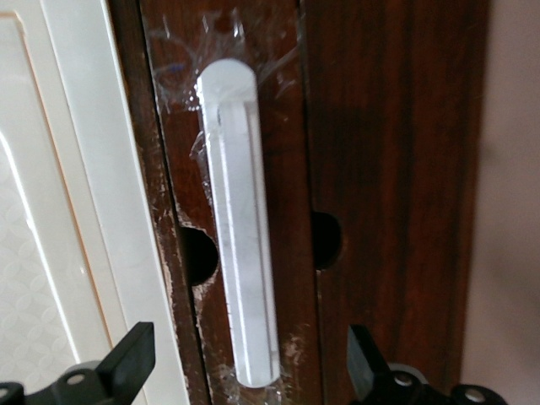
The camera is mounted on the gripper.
Operator: How much approach distance remains between the fingertips and the whitish bar handle near (240, 228)?
Robot: Looks like 1.0 inches.
Operator: Tell me how to nudge the arm so it's aiming right at the whitish bar handle near (240, 228).
Robot: About 0.2 inches to the left and 1.5 inches up.
